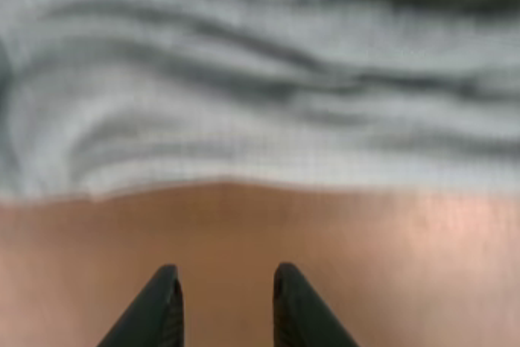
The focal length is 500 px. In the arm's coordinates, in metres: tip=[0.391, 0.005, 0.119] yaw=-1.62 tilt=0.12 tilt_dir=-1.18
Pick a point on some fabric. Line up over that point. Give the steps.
Fabric: pixel (117, 15)
Where the gripper would land: (199, 80)
Gap right in the picture ~ -0.031 m
Gap up in the picture ~ 0.027 m
Picture right, in the arm's axes = (cos(yaw), sin(yaw)) = (cos(-1.62), sin(-1.62)) = (-0.049, -0.999)
Picture up, in the arm's axes = (-sin(yaw), cos(yaw)) = (0.999, -0.049)
Move = gap right * picture right + gap up * picture up = -0.031 * (-0.049, -0.999) + 0.027 * (0.999, -0.049) = (0.028, 0.030) m
Goal = tip + move = (0.391, 0.005) + (0.028, 0.030) = (0.419, 0.035) m
Length of the move = sqrt(0.028**2 + 0.030**2) = 0.041 m
Lined up before the move (within 0.02 m)? 0.041 >= 0.02, so no
